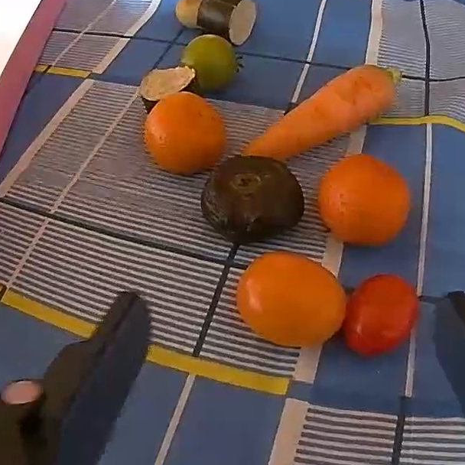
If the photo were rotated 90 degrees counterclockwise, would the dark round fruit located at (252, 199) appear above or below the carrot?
Below.
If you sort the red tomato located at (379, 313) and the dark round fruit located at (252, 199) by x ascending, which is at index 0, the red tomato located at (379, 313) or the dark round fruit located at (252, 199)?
The dark round fruit.
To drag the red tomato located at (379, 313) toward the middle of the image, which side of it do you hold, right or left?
Left.
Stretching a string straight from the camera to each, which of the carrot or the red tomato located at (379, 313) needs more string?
The carrot.
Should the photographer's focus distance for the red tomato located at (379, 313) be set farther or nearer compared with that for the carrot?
Nearer.
